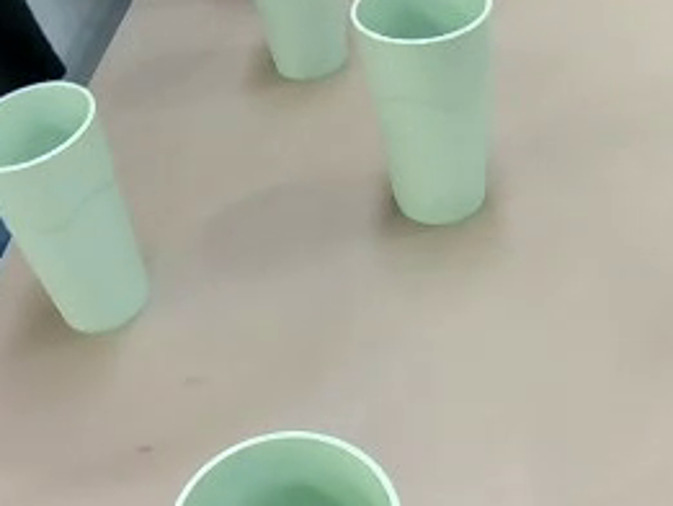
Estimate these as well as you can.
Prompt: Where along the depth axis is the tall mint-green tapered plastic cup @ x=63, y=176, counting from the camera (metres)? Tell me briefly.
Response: The tall mint-green tapered plastic cup @ x=63, y=176 has a depth from the camera of 0.540 m.

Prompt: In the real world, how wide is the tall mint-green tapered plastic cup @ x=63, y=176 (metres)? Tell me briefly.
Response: The physical width of the tall mint-green tapered plastic cup @ x=63, y=176 comes out to 0.076 m.

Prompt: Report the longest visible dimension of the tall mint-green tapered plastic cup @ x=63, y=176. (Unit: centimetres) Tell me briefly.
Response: The longest visible dimension of the tall mint-green tapered plastic cup @ x=63, y=176 is 17.4 cm.

